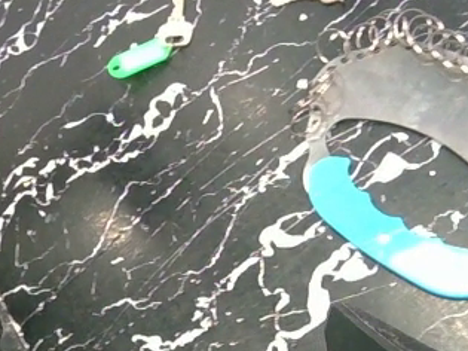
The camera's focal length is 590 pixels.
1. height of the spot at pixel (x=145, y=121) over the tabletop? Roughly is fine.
0 mm
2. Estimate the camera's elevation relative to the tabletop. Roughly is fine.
335 mm
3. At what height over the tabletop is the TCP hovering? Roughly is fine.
200 mm
